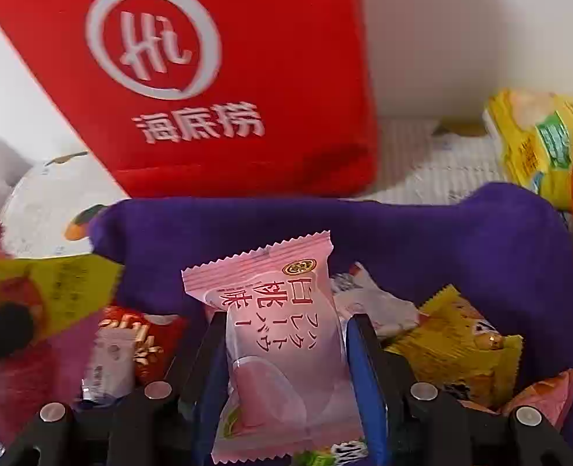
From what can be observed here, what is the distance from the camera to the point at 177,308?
0.246m

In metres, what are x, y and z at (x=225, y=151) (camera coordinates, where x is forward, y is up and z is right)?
(0.242, 0.056, -0.043)

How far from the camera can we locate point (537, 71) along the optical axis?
0.826 feet

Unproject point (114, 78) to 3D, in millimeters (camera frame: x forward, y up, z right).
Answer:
(195, 99, -111)

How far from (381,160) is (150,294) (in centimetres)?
21.7

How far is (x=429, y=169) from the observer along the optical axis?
0.277 metres

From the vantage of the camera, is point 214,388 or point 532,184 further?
point 532,184

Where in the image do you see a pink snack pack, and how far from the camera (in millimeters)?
(279, 348), 102 millimeters

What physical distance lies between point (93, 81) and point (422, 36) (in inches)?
10.27

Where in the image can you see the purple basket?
(505, 238)

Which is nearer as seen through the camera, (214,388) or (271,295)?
(214,388)

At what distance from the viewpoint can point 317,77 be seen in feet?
0.596

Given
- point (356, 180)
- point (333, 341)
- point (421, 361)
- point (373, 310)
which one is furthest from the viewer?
point (356, 180)

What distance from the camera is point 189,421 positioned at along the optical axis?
7.1 cm

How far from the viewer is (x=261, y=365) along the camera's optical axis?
0.101 metres

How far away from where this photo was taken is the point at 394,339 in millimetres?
179

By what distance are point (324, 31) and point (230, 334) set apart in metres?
0.146

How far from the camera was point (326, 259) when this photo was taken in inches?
4.85

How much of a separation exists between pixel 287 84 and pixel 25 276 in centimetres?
16.3
